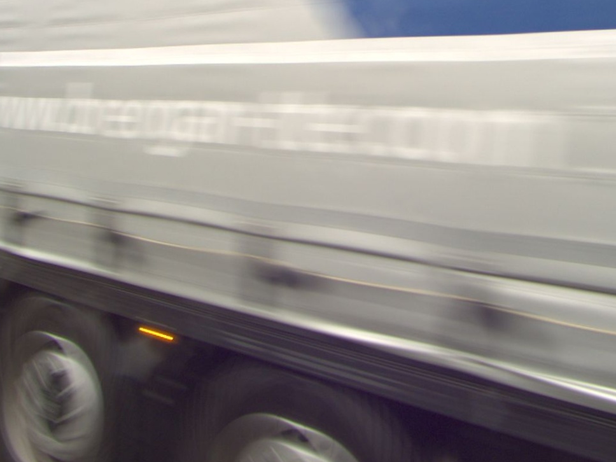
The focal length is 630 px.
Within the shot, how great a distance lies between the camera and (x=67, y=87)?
8.88 ft

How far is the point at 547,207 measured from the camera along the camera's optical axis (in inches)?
59.5

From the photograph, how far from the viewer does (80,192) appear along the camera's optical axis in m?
2.46

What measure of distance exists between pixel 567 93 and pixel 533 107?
0.09m

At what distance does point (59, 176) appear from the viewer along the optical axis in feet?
8.60

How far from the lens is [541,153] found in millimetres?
1546

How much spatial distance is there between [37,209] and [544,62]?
206 centimetres

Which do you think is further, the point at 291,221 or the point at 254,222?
the point at 254,222

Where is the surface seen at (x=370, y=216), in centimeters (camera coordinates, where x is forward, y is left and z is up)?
(172, -17, 4)

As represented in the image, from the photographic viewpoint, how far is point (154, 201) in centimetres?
221

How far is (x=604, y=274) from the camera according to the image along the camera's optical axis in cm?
136

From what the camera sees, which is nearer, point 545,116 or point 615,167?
point 615,167

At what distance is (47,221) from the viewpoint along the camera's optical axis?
2.65 meters

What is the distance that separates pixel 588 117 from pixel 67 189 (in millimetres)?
1932

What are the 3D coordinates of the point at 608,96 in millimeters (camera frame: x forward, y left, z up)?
(1395, -698, 300)

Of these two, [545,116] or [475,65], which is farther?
[475,65]

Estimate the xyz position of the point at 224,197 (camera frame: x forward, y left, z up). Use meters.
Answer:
(2.05, 0.26, 0.10)

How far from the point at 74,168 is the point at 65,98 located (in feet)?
1.21

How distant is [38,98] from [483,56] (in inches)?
81.4

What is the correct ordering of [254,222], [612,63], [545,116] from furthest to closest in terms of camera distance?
[254,222], [545,116], [612,63]

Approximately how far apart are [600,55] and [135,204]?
1.59 meters

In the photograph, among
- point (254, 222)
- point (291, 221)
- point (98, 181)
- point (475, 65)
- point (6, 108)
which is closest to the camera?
point (475, 65)

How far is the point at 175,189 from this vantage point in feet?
7.01
